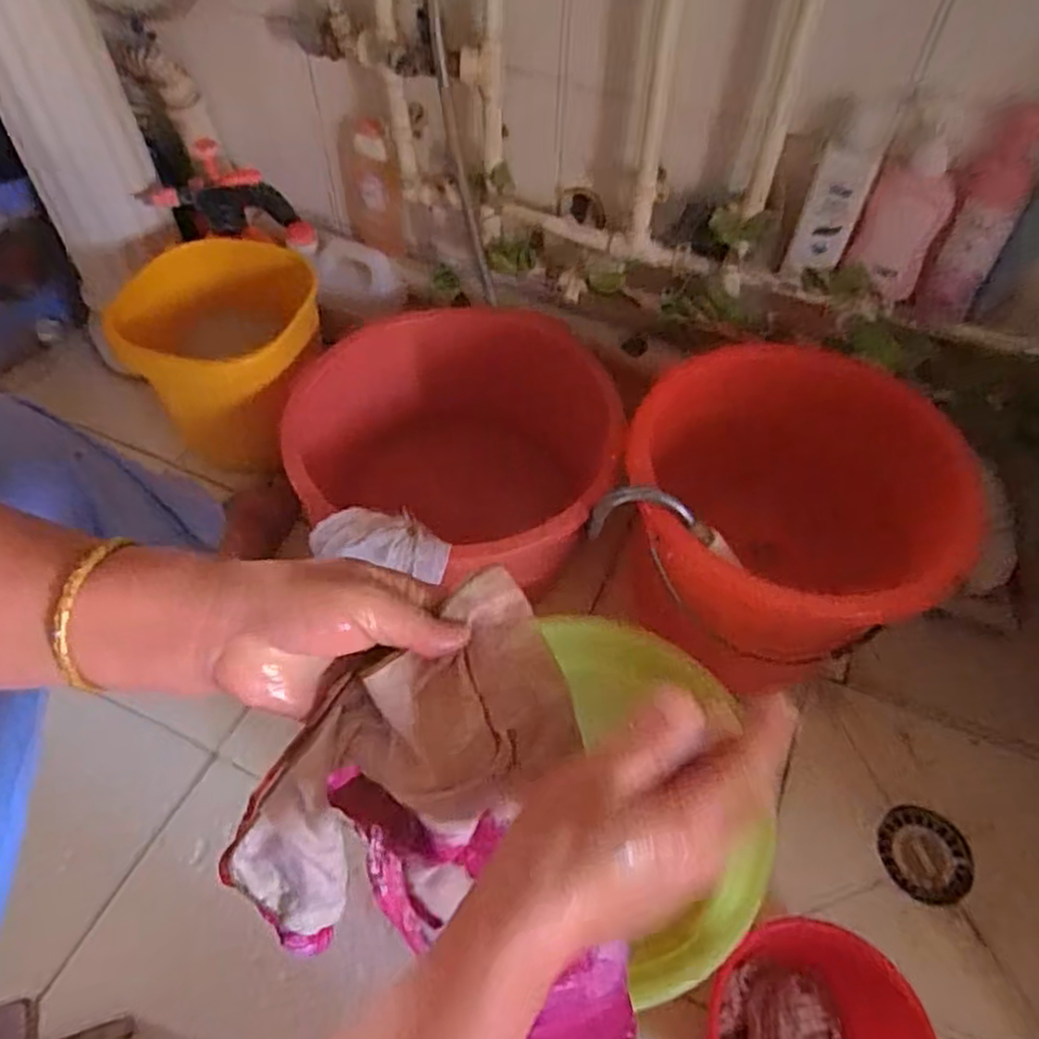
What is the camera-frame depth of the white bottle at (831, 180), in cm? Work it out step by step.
Opposite edges: (859, 98), (797, 284)
Physical size parallel to the image plane ≈ 18.6 cm
Size in pixels = √((859 - 797)² + (284 - 98)²) = 196 px
Focal length ≈ 740 px
Depth = focal length · physical size / size in pixels = 740 · 18.6 / 196 = 70.2 cm
